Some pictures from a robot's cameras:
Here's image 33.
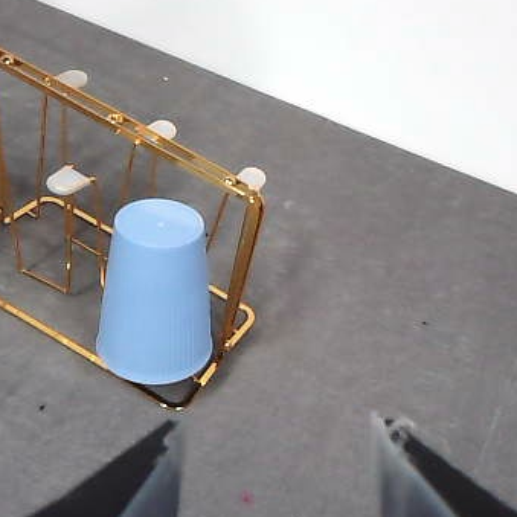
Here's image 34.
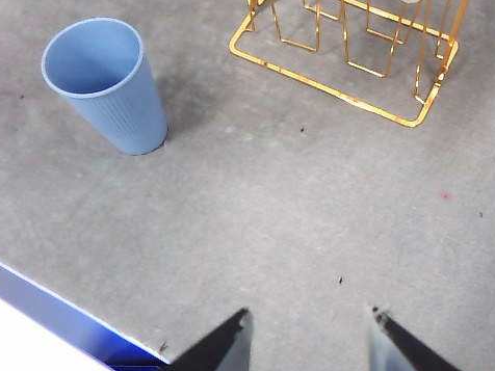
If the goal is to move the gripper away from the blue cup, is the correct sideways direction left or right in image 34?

right

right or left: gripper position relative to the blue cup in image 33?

right

